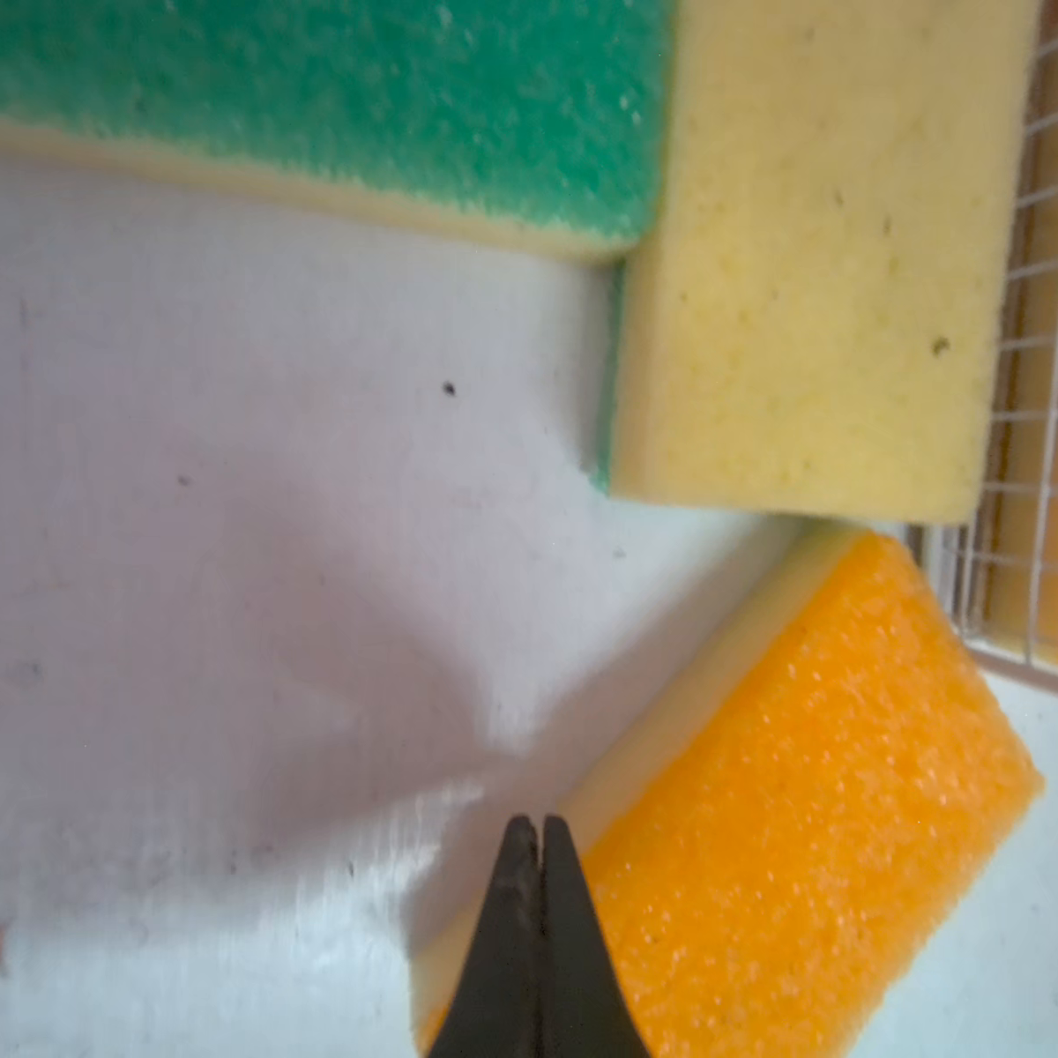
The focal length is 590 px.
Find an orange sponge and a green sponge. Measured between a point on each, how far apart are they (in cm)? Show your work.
Orange sponge: pixel (788, 821), depth ≈ 10.5 cm
Green sponge: pixel (471, 119), depth ≈ 8.0 cm
Gap in the image plane ≈ 11.4 cm
Depth gap = 10.5 − 8.0 = 2.5 cm
Distance = √(gap in the image plane² + depth gap²) = √(11.4² + 2.5²) = 11.7 cm
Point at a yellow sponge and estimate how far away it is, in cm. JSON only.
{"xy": [806, 350], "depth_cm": 9.6}
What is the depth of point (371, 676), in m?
0.10
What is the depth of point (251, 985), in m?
0.10
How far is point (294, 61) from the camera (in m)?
0.07
